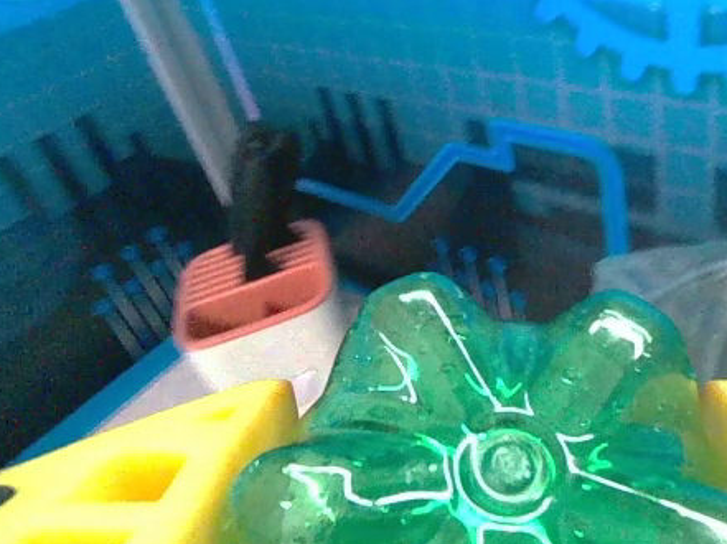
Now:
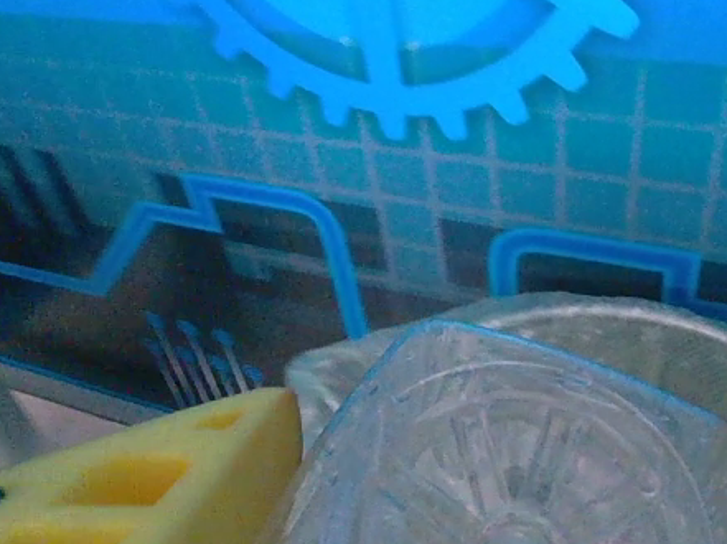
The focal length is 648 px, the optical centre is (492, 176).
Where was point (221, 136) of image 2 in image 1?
[529, 88]
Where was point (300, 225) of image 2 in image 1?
[584, 167]
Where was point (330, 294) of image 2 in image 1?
[600, 231]
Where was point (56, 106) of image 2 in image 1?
[399, 61]
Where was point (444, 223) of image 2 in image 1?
[718, 172]
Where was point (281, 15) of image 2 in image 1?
out of view
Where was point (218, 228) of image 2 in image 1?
[512, 167]
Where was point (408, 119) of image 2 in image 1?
[699, 76]
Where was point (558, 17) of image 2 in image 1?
out of view
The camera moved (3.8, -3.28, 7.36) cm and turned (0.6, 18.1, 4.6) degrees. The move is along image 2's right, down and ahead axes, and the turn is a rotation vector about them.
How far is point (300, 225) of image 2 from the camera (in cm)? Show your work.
Match in image 1: (584, 167)
Lens distortion: small
With the camera's turn undone = (584, 167) rotated by (-0.6, -18.1, -4.6) degrees = (377, 175)
Shift in x = 377 - 300 = 77 px
Pixels from centre = 377 - 492 = -115 px
Depth = (focal length * move right - pixels from centre * move ahead) / shift = (648 * 3.8 - (-115) * 7.36) / 77 = (2462.4 - (-846.4)) / 77 = 3308.8 / 77 = 43.0 cm
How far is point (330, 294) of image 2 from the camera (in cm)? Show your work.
Match in image 1: (600, 231)
Lens distortion: small
With the camera's turn undone = (600, 231) rotated by (-0.6, -18.1, -4.6) degrees = (398, 237)
Shift in x = 398 - 330 = 68 px
Pixels from centre = 398 - 492 = -94 px
Depth = (focal length * move right - pixels from centre * move ahead) / shift = (648 * 3.8 - (-94) * 7.36) / 68 = (2462.4 - (-691.84)) / 68 = 3154.24 / 68 = 46.4 cm
